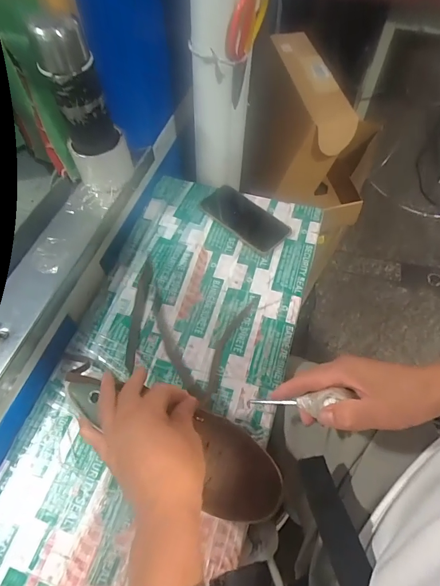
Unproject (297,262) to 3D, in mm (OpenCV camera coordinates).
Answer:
(129, -51, 621)

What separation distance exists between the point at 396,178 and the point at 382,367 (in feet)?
4.778

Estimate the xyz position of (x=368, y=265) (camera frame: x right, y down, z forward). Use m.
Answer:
(0.567, -0.106, 1.430)

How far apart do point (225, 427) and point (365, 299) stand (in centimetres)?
106.1

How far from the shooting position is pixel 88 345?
0.558m

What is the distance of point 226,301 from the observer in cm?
59.6

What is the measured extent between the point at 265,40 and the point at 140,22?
34.8 centimetres

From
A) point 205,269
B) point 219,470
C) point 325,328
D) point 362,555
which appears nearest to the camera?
point 362,555

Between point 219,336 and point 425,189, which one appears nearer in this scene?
point 219,336

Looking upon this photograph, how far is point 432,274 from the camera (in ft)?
4.606

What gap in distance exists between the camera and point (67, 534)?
439 millimetres

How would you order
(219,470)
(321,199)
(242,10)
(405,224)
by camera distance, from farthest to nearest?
(405,224) → (321,199) → (242,10) → (219,470)

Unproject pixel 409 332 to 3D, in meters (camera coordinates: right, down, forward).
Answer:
(0.647, 0.134, 1.276)

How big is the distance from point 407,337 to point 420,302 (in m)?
0.172

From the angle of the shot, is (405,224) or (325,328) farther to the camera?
(405,224)

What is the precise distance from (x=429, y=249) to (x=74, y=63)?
1.409m

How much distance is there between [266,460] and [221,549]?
111mm

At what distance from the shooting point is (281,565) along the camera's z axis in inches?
37.09

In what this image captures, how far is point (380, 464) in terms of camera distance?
1.379 ft

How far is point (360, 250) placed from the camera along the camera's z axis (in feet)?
4.823

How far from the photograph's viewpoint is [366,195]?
159.6 centimetres

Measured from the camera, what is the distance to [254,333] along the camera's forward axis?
560mm

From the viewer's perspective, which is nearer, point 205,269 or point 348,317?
point 205,269
